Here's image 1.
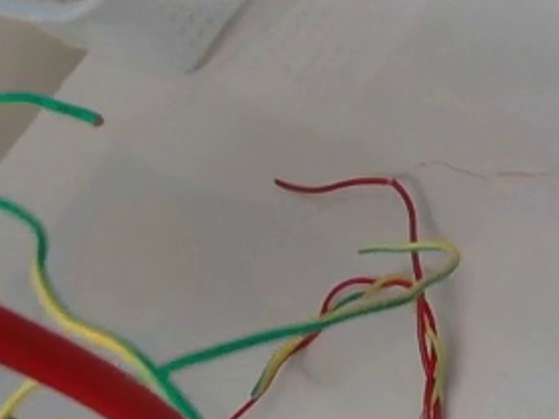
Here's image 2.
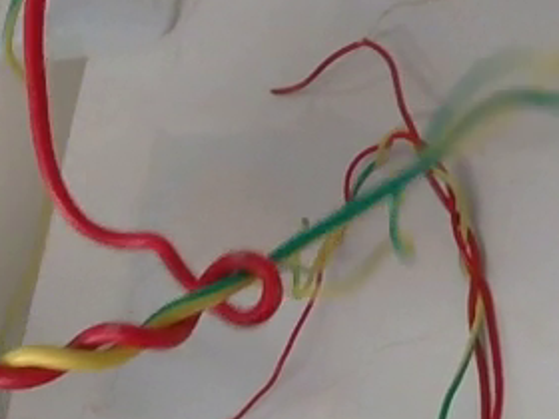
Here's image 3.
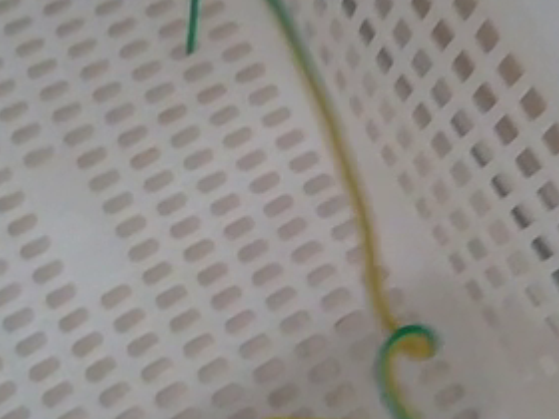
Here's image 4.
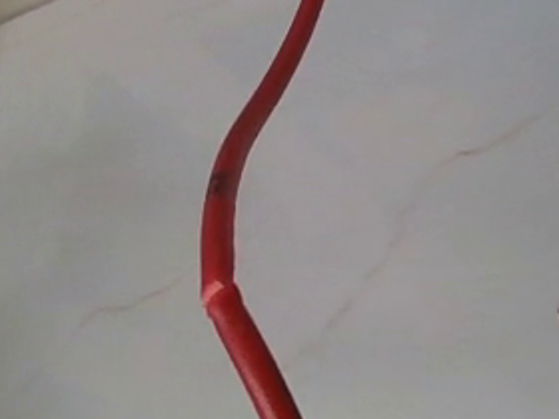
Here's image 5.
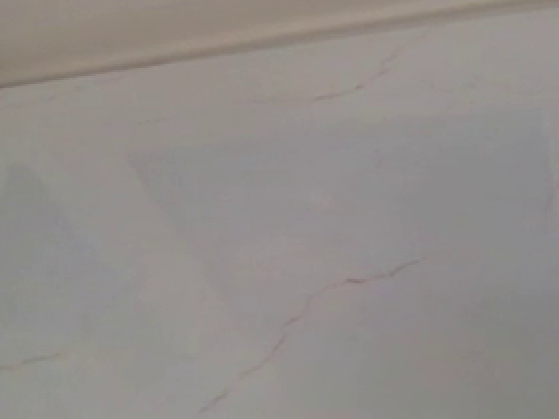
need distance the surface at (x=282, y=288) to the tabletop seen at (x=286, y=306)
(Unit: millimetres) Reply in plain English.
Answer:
roughly 14 millimeters
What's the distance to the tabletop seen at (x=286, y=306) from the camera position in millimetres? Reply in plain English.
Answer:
Maybe 445 millimeters.
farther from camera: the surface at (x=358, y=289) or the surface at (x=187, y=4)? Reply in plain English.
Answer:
The surface at (x=187, y=4) is further away.
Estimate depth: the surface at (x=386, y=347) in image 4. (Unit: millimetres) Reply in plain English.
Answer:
Approximately 366 millimeters.
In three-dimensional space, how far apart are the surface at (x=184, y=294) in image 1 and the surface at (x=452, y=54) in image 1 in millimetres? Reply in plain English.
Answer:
Around 204 millimeters.
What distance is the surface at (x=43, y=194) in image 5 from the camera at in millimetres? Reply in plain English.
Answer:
It's roughly 601 millimeters from the lens.
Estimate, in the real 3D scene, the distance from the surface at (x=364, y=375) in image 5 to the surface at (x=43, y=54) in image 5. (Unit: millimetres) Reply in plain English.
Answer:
481 millimeters
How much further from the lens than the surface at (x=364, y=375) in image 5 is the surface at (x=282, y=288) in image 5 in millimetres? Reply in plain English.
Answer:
Around 59 millimeters deeper.
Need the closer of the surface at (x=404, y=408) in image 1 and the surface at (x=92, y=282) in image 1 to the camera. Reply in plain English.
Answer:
The surface at (x=404, y=408) in image 1, by the look of it.
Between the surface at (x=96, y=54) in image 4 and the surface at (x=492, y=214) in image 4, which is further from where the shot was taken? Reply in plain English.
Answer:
The surface at (x=96, y=54) in image 4 is further.
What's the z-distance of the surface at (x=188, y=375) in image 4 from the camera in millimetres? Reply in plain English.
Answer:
Roughly 429 millimeters.
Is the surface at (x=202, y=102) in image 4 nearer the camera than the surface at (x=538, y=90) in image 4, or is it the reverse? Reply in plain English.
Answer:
That's the surface at (x=538, y=90) in image 4.
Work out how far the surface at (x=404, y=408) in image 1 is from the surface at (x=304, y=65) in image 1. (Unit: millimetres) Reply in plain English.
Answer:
approx 258 millimeters
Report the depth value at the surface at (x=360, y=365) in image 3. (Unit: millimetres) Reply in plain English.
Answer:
Somewhere near 259 millimeters.
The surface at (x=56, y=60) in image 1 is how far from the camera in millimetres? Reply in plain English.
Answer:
I'd say 781 millimeters.
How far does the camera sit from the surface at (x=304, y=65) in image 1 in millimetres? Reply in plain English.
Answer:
That's 516 millimeters.
